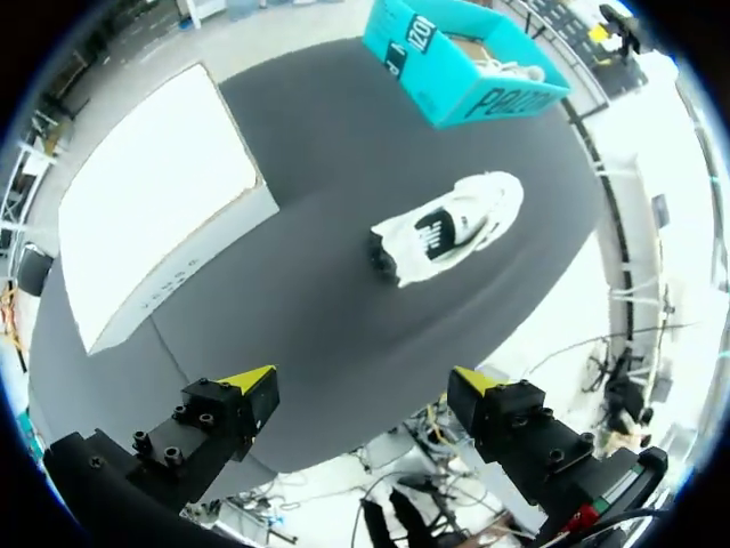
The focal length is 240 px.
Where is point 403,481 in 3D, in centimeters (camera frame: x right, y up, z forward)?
(17.1, -93.1, 82.5)

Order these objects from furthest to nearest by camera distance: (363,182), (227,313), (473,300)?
(473,300) > (363,182) > (227,313)

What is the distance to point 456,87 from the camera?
0.244 m

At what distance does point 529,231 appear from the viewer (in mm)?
396

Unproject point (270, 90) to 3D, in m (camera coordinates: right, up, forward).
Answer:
(-0.165, 0.328, 0.294)

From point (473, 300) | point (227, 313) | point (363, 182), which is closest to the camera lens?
point (227, 313)

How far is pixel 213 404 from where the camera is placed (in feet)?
0.206

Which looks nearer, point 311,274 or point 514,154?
point 311,274

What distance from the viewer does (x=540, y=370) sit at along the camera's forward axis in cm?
144.0

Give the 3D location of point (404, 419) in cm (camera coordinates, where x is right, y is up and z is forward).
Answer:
(6.4, -23.3, 35.5)

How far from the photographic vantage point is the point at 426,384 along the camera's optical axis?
0.359 metres

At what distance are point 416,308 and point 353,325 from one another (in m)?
0.097

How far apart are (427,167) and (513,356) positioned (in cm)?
151.8

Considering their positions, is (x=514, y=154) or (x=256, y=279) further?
(x=514, y=154)

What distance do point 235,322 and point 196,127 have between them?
267mm

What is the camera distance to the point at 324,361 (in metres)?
0.325

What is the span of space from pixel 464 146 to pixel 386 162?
16.4cm

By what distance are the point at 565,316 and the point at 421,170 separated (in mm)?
1982

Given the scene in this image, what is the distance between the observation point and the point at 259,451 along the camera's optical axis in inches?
12.04

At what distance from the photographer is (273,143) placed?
11.86 inches

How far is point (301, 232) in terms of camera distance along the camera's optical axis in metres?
0.315

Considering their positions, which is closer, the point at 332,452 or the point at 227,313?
the point at 227,313

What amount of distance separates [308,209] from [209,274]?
171 millimetres
